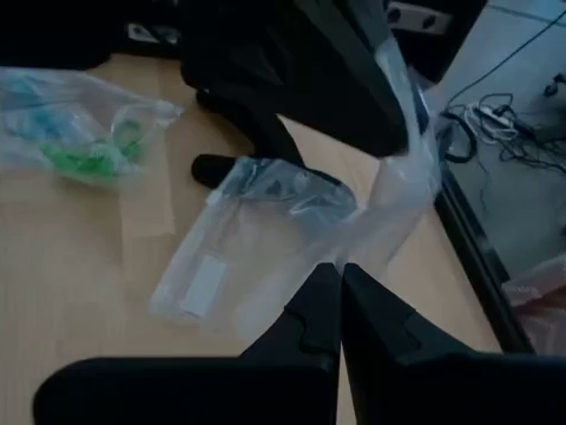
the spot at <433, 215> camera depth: 0.448 meters.
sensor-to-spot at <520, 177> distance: 1.833 meters.
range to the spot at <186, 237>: 0.334 meters.
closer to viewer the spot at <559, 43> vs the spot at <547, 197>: The spot at <547, 197>.
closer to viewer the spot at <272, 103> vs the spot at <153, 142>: The spot at <272, 103>.
